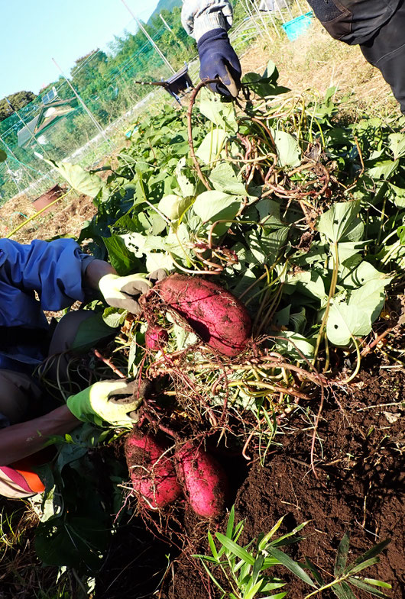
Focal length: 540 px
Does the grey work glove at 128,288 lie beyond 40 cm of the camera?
Yes
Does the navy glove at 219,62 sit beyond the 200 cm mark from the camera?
No
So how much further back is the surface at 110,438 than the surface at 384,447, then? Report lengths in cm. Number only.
21.9
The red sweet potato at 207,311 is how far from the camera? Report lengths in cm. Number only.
79.3
